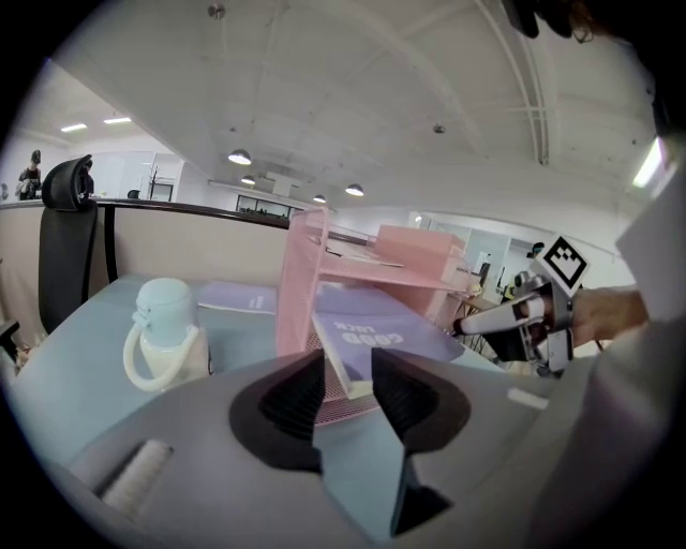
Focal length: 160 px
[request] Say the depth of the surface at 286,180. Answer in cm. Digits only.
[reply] 537.6
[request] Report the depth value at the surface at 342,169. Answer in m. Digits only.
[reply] 4.917
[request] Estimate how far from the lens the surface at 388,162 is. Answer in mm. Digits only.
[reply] 4056
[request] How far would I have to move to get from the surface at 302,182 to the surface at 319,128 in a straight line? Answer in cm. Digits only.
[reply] 288.7
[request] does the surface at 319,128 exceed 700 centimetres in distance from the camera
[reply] No
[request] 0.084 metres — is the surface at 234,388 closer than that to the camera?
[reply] Yes
